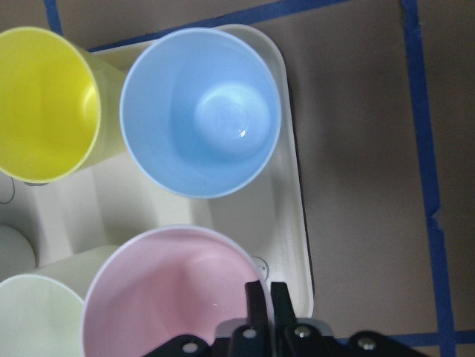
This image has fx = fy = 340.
Determine if the end effector, advanced 200 mm along its pointing direction, would still be short of the light blue plastic tumbler.
A. No
B. Yes
A
Up or down relative to the camera picture to get the arm pointing at the cream-white plastic tray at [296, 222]?
A. down
B. up
B
Across and up/down, how far is the IKEA cup from where the TCP is pointing?
A. left: 53 mm and down: 23 mm
B. left: 53 mm and up: 23 mm
C. right: 53 mm and up: 23 mm
D. right: 53 mm and down: 23 mm
A
left or right of the jaws: the light blue plastic tumbler
A. right
B. left
B
Give me the range from the camera to the cream-white plastic tray.
A. 335 mm
B. 238 mm
B
Give the lateral move that would center the gripper on the cream-white plastic tray.
A. right: 26 mm
B. left: 26 mm
A
How far ahead of your fingertips is the IKEA cup, counting only the way the gripper faces?
A. 44 mm
B. 96 mm
C. 20 mm
D. 211 mm
A
